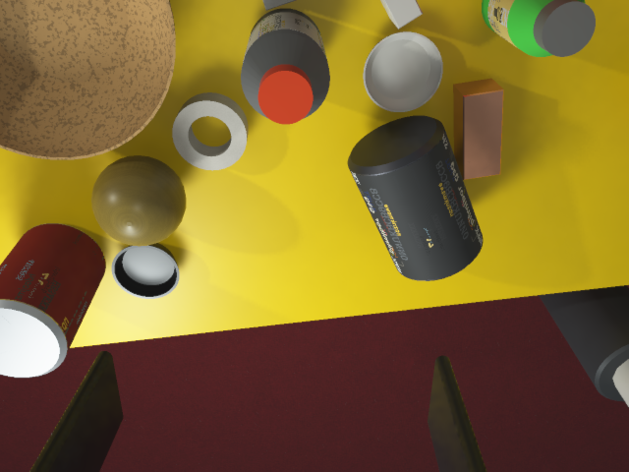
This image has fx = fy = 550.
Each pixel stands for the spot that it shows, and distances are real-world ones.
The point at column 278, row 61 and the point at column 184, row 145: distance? 13.5 centimeters
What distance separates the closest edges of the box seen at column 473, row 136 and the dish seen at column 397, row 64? 1.4 centimeters
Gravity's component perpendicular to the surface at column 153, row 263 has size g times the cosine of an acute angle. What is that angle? 0 degrees
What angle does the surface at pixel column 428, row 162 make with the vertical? 64 degrees
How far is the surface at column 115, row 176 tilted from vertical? 27 degrees
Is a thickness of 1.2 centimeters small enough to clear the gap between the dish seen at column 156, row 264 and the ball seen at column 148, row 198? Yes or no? Yes
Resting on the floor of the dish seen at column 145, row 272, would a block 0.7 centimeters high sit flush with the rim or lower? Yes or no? Yes
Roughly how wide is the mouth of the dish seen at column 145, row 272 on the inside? 5.3 centimeters
